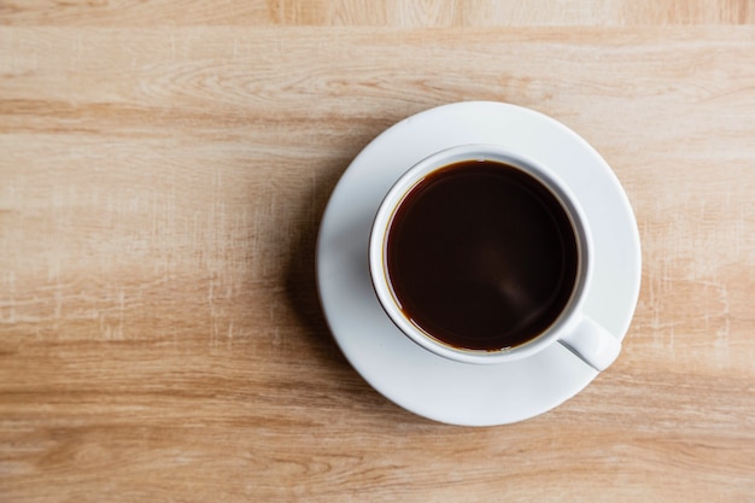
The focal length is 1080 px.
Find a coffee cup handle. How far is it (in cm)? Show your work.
Location: (592, 344)
Endpoints: (568, 331), (615, 358)
Size in pixels = sqrt((615 - 568)^2 + (358 - 331)^2) = 54 px
Physical size ≈ 2.2 cm
Depth = focal length * physical size / size in pixels = 1080 * 2.2 / 54 = 44.0 cm
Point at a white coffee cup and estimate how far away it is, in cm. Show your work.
Location: (567, 319)
Endpoints: (391, 188), (618, 355)
Size in pixels = sqrt((618 - 391)^2 + (355 - 188)^2) = 282 px
Physical size ≈ 11.5 cm
Depth = focal length * physical size / size in pixels = 1080 * 11.5 / 282 = 44.0 cm
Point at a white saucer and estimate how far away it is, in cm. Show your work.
Location: (431, 369)
Endpoints: (387, 396), (563, 126)
Size in pixels = sqrt((563 - 387)^2 + (396 - 126)^2) = 322 px
Physical size ≈ 14.3 cm
Depth = focal length * physical size / size in pixels = 1080 * 14.3 / 322 = 48.0 cm
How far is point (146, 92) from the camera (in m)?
0.520
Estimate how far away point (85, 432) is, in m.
0.517
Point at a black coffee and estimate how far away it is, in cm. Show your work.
Location: (480, 255)
Endpoints: (405, 199), (560, 313)
Size in pixels = sqrt((560 - 405)^2 + (313 - 199)^2) = 192 px
Physical size ≈ 8.1 cm
Depth = focal length * physical size / size in pixels = 1080 * 8.1 / 192 = 45.6 cm
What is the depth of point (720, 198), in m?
0.513
